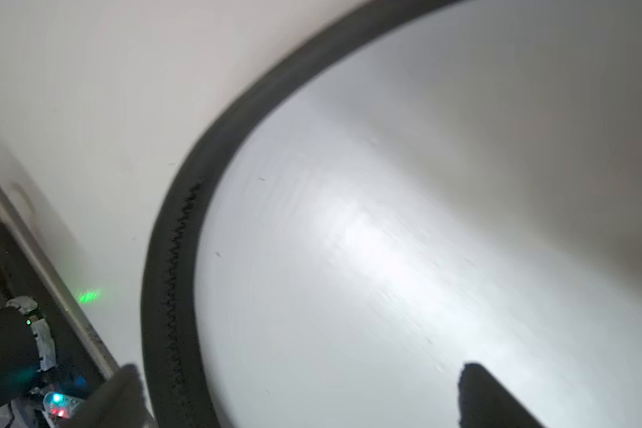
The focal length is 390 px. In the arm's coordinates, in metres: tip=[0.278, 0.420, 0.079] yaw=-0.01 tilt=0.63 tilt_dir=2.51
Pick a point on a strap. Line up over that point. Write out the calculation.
Strap: pixel (176, 353)
Where the gripper would land: (388, 284)
Offset right in the picture ≈ -0.118 m
Offset up in the picture ≈ -0.062 m
Picture right, in the arm's axes = (cos(yaw), sin(yaw)) = (cos(-0.01), sin(-0.01)) = (1.000, -0.010)
Picture up, in the arm's axes = (-sin(yaw), cos(yaw)) = (0.010, 1.000)
Move = offset right · picture right + offset up · picture up = -0.118 · (1.000, -0.010) + (-0.062) · (0.010, 1.000) = (-0.119, -0.061) m
Target = tip + move = (0.278, 0.420) + (-0.119, -0.061) = (0.159, 0.359) m
Length of the move = √((-0.119)² + (-0.061)²) = 0.134 m
Lined up before the move (within 0.02 m)? 0.134 ≥ 0.02, so no
